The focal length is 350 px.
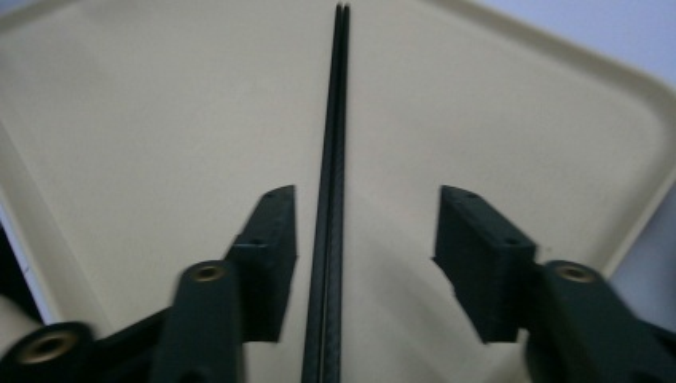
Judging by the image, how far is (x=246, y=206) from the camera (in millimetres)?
158

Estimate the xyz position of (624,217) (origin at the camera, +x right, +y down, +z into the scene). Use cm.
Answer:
(11.4, 1.1, 13.7)

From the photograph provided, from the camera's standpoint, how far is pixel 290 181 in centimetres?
16.3

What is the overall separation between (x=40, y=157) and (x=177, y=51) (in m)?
0.10

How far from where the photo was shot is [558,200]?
5.75 inches

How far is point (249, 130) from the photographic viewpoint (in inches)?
7.21

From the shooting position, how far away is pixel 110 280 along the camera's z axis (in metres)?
0.14

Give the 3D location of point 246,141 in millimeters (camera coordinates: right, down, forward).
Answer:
(-47, -26, 179)

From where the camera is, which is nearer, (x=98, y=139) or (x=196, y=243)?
(x=196, y=243)

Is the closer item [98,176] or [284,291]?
[284,291]

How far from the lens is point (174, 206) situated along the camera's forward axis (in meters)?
0.16

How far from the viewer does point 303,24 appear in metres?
0.23

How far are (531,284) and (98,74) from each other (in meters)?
0.26

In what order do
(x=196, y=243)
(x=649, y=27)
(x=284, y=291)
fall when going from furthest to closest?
(x=649, y=27) > (x=196, y=243) > (x=284, y=291)

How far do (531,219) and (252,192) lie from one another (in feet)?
0.40

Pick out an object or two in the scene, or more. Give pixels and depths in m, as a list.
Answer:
- chopsticks [335,160]: 0.166 m
- tray [160,120]: 0.193 m

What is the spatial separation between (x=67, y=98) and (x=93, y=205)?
90 millimetres

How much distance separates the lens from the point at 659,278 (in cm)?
12.9
